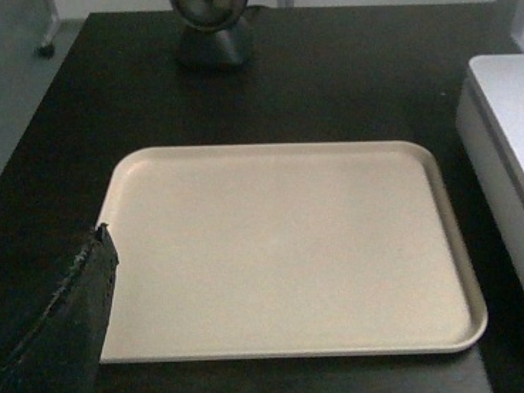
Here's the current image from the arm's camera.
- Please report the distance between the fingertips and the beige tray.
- 377 mm.
